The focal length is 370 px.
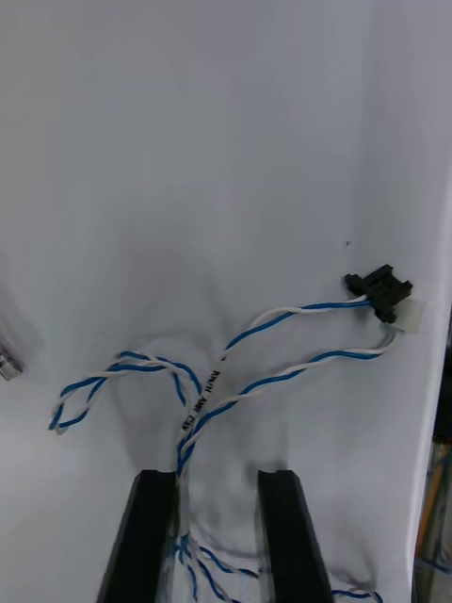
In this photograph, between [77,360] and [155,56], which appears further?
[77,360]

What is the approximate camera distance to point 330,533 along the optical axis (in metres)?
0.114

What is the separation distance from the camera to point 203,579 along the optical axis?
120mm

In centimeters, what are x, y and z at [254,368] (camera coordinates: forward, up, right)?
(10.0, -1.8, 1.0)

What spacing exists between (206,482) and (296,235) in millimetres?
77

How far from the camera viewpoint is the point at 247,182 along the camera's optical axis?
8.7 cm

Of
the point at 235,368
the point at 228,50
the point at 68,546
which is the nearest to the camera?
the point at 228,50

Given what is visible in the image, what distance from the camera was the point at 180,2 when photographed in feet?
0.253

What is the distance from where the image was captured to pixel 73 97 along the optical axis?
0.083 metres

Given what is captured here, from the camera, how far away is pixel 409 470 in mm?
107

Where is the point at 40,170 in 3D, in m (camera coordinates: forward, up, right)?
(0.088, 0.031, -0.042)

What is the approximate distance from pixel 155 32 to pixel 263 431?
4.01 inches

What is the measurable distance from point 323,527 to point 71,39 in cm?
14.6

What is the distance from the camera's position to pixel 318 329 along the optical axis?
96 mm

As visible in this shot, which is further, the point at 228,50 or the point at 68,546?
the point at 68,546

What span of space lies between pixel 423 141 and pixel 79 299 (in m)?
0.090

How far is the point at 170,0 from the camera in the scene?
77 mm

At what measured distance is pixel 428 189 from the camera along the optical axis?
0.280 ft

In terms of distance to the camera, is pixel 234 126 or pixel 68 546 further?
pixel 68 546

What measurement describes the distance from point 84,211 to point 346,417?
0.289 ft

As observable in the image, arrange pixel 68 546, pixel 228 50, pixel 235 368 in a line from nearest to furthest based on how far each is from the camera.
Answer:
pixel 228 50 → pixel 235 368 → pixel 68 546

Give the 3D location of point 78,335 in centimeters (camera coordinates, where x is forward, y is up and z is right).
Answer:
(9.9, -0.9, -3.7)

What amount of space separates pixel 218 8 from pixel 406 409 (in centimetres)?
10.8
